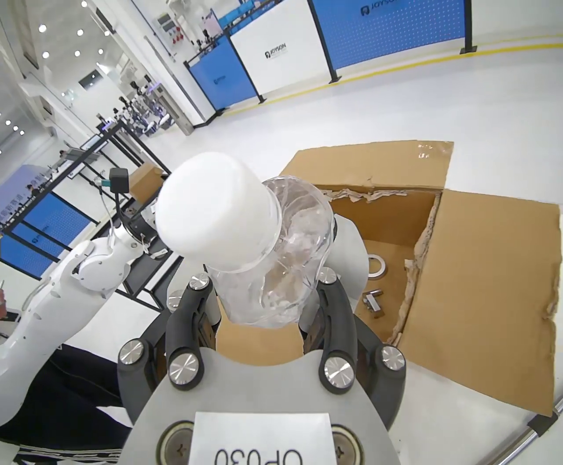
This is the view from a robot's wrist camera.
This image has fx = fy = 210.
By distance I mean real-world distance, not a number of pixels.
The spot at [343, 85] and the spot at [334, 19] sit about 0.7 m from each other.
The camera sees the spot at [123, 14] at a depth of 2.8 m.
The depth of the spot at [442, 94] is 1.6 m.
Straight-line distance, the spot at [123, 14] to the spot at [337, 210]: 4.5 m.
